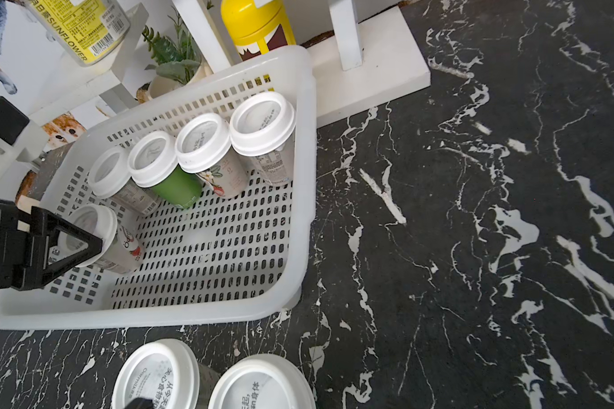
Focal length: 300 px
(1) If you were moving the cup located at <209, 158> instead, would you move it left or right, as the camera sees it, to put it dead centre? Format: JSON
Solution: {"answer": "right"}
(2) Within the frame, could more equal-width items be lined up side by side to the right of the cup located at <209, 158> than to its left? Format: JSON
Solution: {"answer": "yes"}
